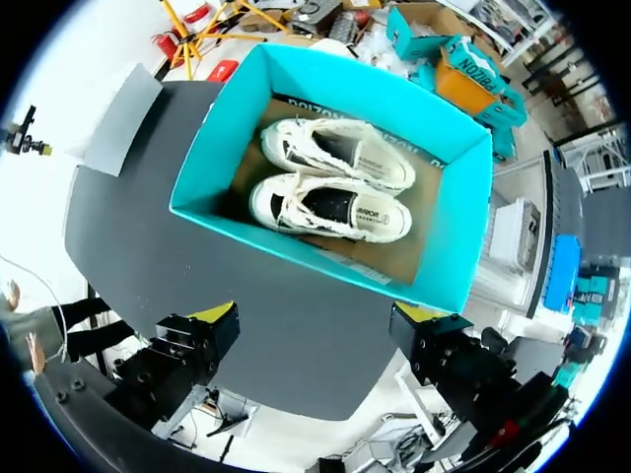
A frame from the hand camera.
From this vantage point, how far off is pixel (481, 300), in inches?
43.6 in
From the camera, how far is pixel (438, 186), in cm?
36.7 cm
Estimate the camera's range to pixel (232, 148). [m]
0.304 m
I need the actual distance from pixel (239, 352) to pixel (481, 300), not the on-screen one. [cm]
156.5 cm
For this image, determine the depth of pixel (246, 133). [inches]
13.0 in
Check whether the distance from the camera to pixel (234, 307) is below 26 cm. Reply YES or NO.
YES
